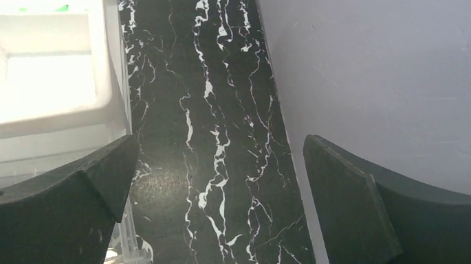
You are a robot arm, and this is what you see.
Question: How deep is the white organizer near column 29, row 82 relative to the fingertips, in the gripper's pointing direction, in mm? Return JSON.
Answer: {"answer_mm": 55}

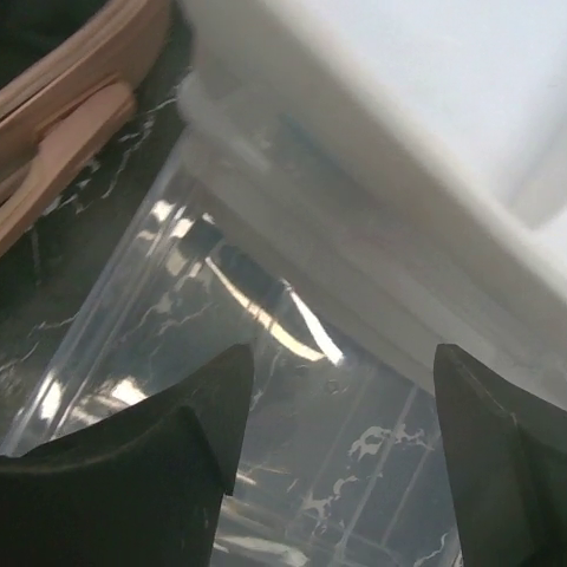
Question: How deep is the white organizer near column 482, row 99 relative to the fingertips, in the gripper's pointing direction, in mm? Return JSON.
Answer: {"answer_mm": 40}

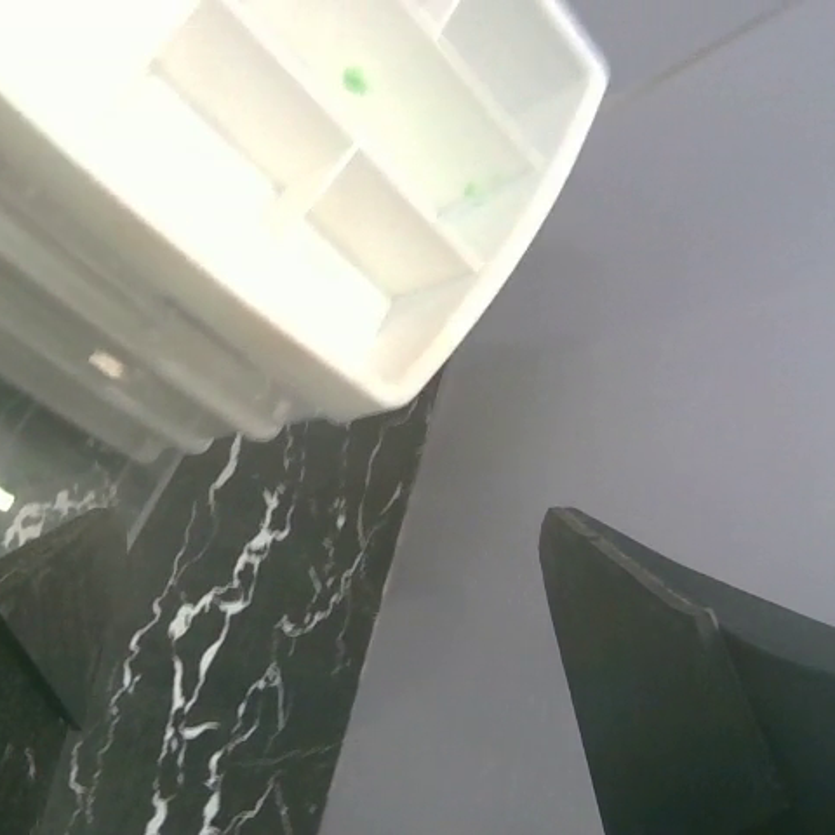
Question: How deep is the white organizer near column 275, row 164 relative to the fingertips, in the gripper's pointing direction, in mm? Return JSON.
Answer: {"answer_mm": 157}

